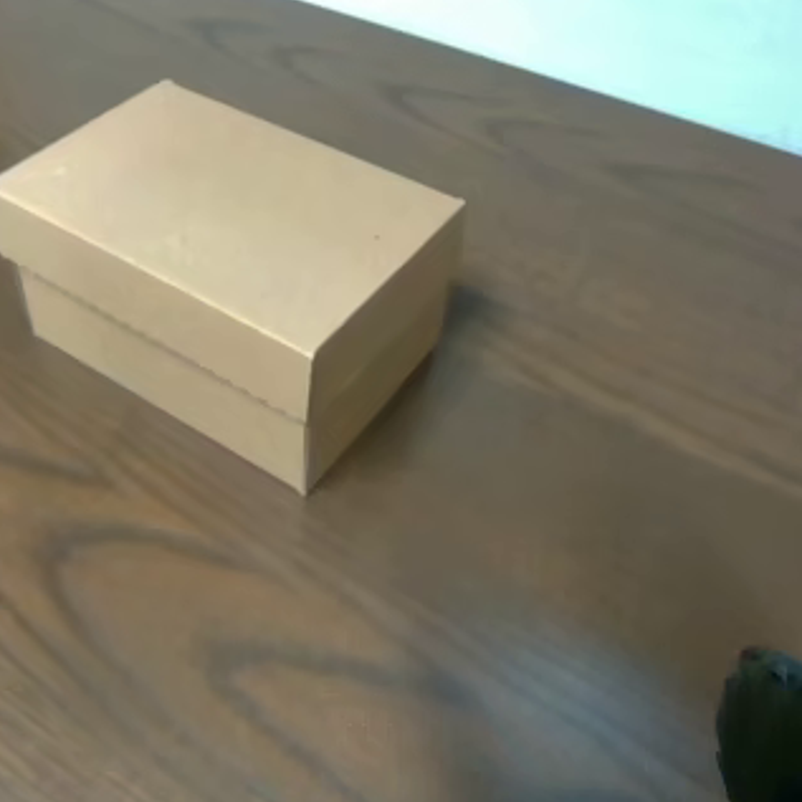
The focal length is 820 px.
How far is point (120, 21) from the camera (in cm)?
74.6
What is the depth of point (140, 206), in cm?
38.8
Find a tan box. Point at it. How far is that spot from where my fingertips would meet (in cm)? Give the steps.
Where the fingertips would meet: pixel (312, 715), depth ≈ 9.5 cm
Tan box: pixel (234, 256), depth ≈ 36.6 cm
Ahead = object depth − fingertip depth = 36.6 − 9.5 = 27.1 cm
Right of the fingertips ≈ -3.5 cm
Down from the fingertips ≈ -10.5 cm
Straight-line distance = √(ahead² + right² + down²) = √(27.1² + (-3.5)² + (-10.5)²) = 29.3 cm
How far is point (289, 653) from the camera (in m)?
0.355
